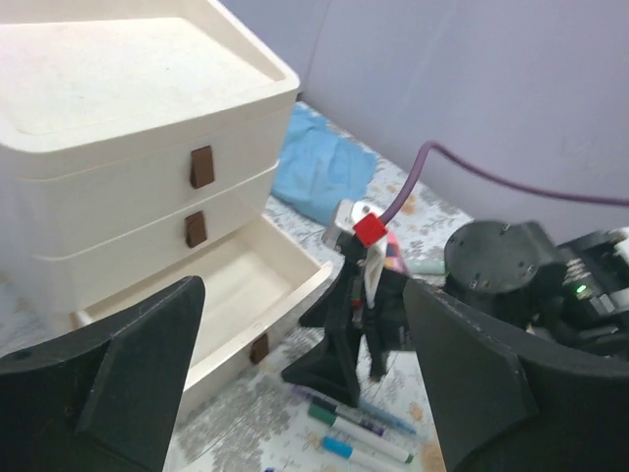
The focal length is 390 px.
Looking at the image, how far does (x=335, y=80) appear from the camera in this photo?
34.54 inches

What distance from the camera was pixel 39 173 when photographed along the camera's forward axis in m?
0.230

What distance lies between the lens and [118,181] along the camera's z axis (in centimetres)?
27.7

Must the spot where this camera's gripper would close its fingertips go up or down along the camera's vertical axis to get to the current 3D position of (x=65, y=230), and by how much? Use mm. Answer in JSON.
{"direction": "up", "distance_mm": 24}

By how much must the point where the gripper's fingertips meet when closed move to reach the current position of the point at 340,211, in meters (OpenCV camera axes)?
(0.026, -0.038, 0.137)

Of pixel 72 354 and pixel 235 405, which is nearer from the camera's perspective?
pixel 72 354

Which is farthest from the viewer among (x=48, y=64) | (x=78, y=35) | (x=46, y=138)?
(x=78, y=35)

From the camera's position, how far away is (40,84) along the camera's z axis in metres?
0.276

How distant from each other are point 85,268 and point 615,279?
402 mm

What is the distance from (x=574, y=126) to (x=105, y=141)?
0.718 metres

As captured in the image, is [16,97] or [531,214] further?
[531,214]

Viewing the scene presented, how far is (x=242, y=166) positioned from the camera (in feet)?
1.281

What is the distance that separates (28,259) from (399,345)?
0.306 metres

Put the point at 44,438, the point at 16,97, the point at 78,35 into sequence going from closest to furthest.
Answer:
1. the point at 44,438
2. the point at 16,97
3. the point at 78,35

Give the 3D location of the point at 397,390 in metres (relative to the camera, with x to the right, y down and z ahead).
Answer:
(0.111, 0.185, 0.470)

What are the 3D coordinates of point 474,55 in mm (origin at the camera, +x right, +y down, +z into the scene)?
(302, -332, 689)

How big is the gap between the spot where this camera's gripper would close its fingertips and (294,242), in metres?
0.332

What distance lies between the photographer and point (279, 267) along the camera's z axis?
0.528 metres

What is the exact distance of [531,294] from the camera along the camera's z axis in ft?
0.816

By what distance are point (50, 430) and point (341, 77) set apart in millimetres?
904

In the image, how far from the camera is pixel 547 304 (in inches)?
10.47

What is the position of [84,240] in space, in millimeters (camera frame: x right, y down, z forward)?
(-168, 1, 288)

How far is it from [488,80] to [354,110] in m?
0.291

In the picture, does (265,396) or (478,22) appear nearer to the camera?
(265,396)

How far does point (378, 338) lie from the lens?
0.307 metres

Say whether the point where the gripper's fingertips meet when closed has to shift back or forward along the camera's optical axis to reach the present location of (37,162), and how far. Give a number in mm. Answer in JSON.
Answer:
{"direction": "forward", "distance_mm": 77}

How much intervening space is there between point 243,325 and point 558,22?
2.182ft
